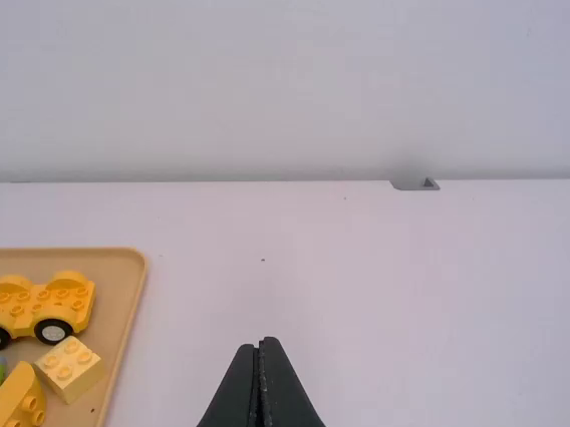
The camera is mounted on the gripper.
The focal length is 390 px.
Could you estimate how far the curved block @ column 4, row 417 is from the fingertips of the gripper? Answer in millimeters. 228
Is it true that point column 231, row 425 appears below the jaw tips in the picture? yes
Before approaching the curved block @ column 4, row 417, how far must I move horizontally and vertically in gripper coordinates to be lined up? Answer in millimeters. left by 156; down by 141
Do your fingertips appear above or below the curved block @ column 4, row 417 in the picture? above
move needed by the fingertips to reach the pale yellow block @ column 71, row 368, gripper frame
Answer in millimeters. left by 133; down by 144; forward by 132
